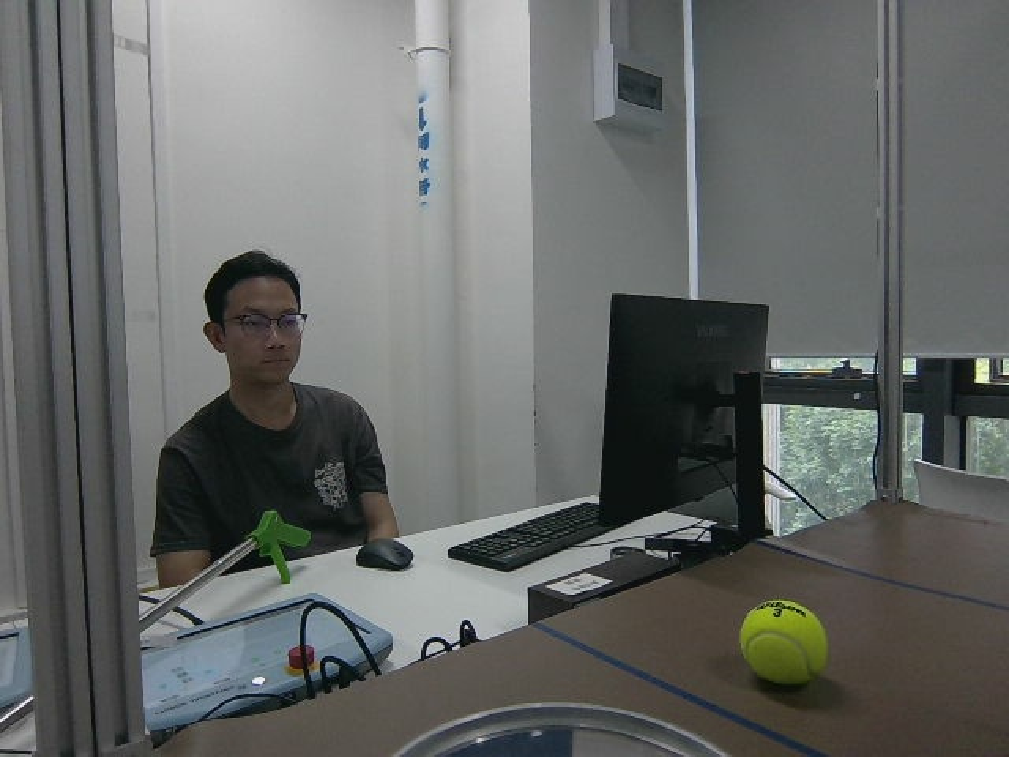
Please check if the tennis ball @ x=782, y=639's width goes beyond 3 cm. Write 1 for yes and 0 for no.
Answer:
1
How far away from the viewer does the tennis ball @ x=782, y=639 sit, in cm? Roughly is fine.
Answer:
About 59 cm.
